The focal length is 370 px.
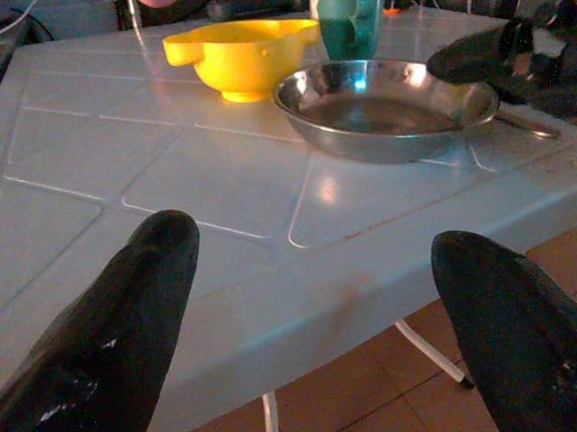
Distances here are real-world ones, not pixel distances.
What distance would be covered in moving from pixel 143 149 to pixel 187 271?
8.55 inches

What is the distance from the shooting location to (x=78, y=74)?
1.541ft

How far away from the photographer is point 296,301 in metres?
0.158

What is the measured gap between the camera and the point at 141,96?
378 millimetres

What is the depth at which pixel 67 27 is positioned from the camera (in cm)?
92.7

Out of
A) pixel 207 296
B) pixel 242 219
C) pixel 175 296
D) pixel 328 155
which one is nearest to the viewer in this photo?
pixel 175 296

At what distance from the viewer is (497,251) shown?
8.2cm

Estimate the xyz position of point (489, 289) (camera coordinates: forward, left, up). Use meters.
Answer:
(0.077, -0.042, -0.016)

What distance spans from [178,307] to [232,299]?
7.7cm

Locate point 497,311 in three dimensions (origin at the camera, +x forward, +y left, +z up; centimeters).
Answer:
(7.4, -4.1, -2.0)

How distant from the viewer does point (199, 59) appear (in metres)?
0.308

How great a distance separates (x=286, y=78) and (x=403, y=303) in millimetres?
211

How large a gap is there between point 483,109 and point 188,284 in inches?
9.43

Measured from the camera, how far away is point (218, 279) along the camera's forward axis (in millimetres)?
170

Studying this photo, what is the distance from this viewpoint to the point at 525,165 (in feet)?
0.776

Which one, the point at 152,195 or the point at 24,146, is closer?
the point at 152,195

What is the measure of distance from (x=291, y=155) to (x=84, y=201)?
0.137m

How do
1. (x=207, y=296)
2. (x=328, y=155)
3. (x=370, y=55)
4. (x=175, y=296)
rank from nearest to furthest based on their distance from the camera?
1. (x=175, y=296)
2. (x=207, y=296)
3. (x=328, y=155)
4. (x=370, y=55)

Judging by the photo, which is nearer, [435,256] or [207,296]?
[435,256]

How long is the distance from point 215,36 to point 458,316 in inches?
13.84

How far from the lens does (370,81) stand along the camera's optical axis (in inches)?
12.82

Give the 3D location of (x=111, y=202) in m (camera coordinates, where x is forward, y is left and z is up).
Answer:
(0.223, 0.110, 0.007)

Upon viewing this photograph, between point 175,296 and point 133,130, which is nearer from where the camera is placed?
point 175,296
